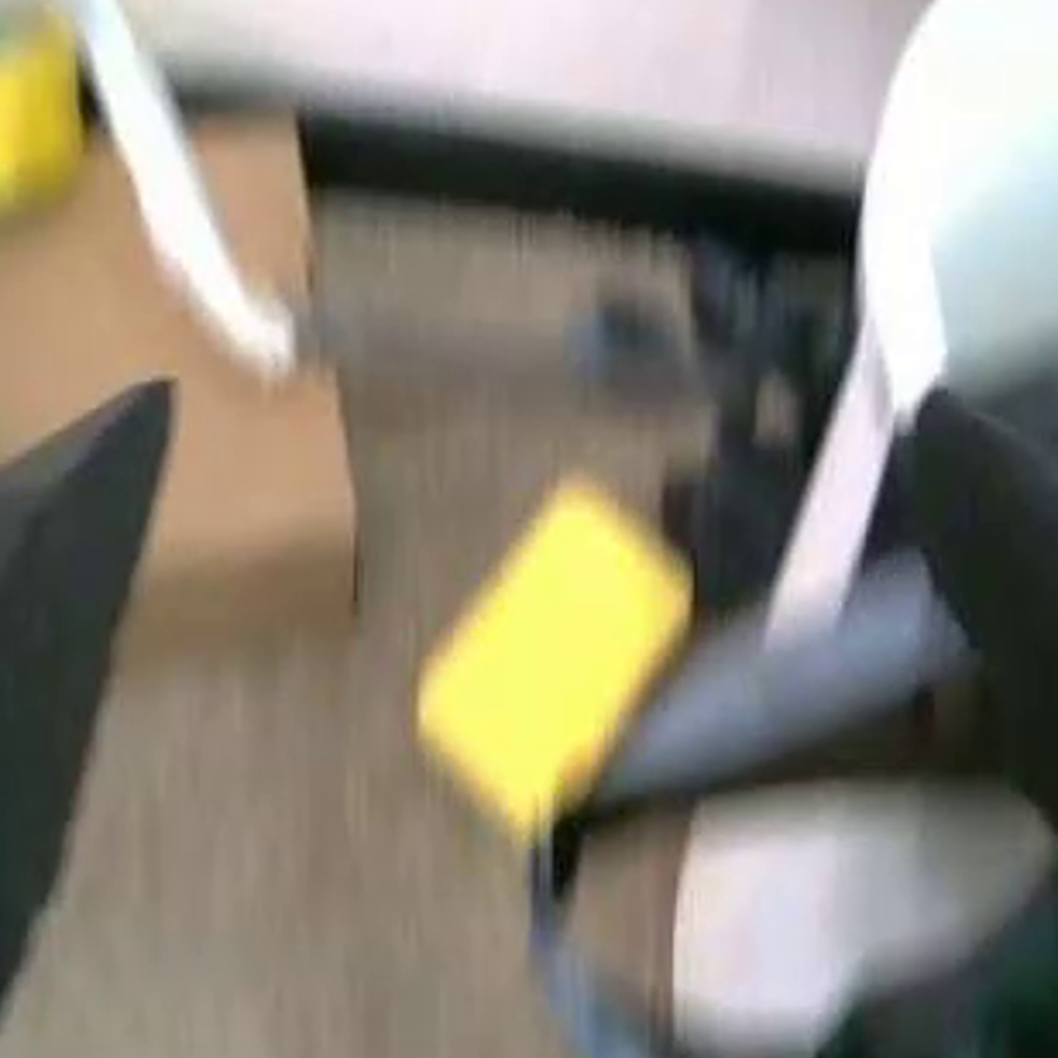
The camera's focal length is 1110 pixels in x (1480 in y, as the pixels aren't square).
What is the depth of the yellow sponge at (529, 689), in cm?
42.3
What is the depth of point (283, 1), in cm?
52.4
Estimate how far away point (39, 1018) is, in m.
0.38
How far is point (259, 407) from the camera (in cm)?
44.4
